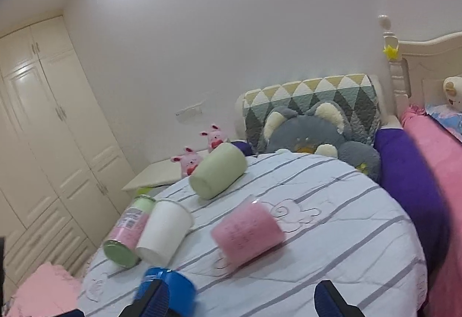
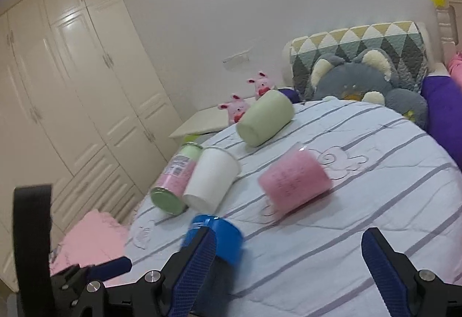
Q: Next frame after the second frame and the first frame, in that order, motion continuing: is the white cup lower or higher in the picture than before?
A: lower
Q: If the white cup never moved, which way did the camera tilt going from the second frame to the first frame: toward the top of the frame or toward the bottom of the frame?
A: toward the top of the frame
